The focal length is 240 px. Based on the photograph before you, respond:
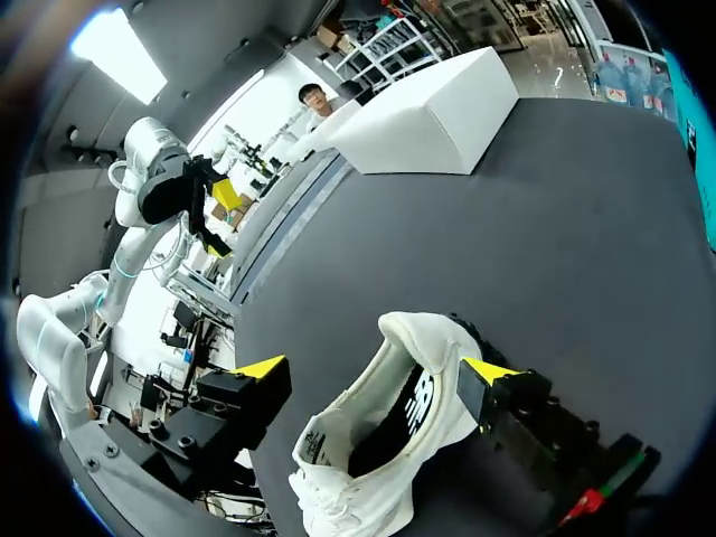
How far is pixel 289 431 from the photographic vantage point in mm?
302

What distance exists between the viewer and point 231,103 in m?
2.83

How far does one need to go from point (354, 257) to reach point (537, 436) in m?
0.40

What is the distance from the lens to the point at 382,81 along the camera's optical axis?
3.23m

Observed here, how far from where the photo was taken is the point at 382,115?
331mm

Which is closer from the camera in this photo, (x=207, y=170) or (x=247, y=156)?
(x=207, y=170)

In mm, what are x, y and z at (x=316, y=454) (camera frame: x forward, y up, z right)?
(114, -113, -37)

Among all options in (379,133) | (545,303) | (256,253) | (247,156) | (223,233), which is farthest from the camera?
(223,233)

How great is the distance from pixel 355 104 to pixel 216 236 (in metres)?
1.25

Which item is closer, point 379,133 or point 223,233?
point 379,133

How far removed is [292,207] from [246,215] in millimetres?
3374

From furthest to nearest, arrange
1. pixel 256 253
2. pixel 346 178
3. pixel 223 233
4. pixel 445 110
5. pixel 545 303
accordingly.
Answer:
1. pixel 223 233
2. pixel 256 253
3. pixel 346 178
4. pixel 445 110
5. pixel 545 303

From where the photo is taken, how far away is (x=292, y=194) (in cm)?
117.8

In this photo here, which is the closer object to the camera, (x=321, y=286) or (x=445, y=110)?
(x=445, y=110)

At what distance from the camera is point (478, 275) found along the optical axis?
24.5cm

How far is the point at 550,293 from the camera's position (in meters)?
0.18

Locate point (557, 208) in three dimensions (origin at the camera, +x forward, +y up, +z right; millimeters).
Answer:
(206, 79, 215)

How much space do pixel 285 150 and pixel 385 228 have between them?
391.6 cm

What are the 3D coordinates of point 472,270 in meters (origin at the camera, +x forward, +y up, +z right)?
(0.254, 0.006, 0.112)

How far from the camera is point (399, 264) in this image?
338mm

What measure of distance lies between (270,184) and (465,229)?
3.56 metres

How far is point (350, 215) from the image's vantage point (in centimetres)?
53.0

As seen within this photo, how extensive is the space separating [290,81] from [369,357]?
16.649ft
